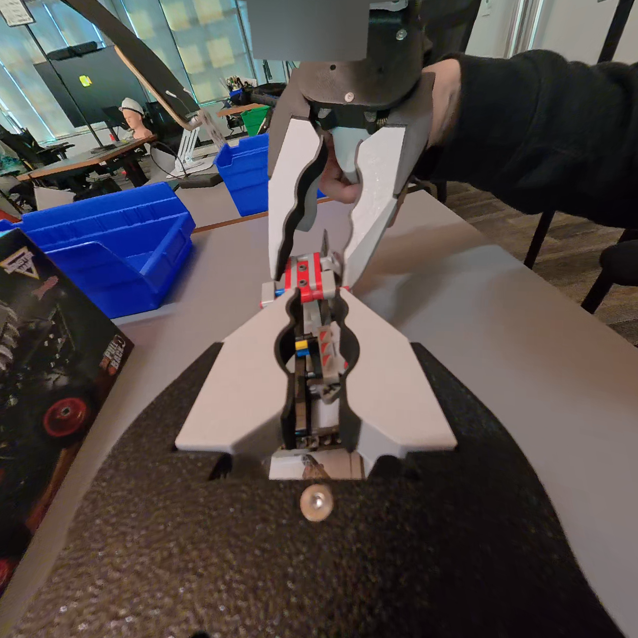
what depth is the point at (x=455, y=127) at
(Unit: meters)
That's 0.208 m.
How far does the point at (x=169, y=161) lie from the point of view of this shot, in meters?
Approximately 3.065 m.
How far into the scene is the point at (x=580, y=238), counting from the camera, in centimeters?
I'd estimate 147.9 cm.
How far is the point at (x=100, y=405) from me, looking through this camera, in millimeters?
Close to 243 mm.
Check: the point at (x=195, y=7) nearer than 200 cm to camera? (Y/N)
N
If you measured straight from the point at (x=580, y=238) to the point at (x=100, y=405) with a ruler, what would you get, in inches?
It's about 83.5 in.
